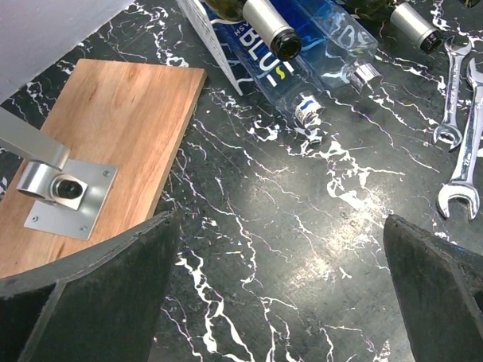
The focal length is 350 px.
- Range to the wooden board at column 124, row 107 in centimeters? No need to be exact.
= 49
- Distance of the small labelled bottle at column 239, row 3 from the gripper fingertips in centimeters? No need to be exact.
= 28
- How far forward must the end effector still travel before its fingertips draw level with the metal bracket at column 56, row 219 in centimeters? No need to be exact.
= 15
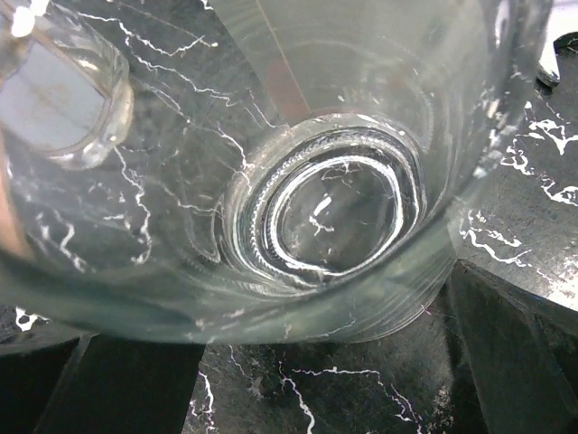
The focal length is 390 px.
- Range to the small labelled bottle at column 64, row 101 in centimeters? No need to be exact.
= 23
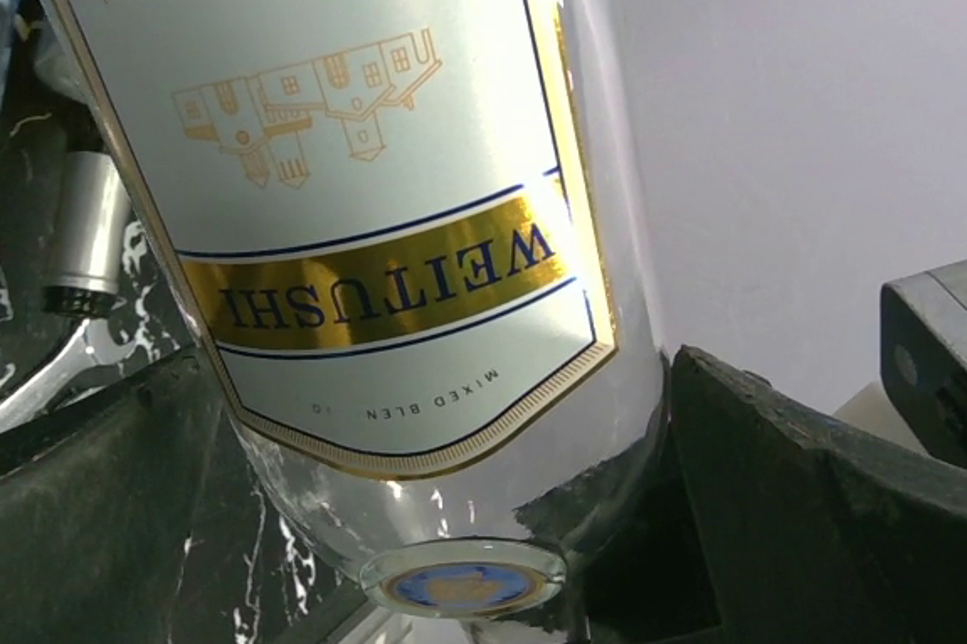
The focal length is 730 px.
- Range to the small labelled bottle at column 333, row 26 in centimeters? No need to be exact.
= 8
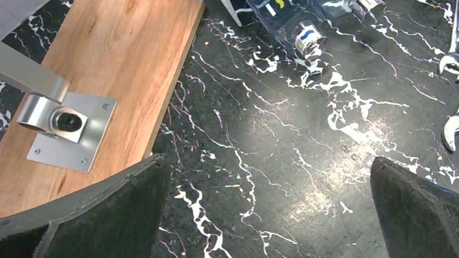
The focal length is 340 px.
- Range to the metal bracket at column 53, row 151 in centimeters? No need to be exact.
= 43
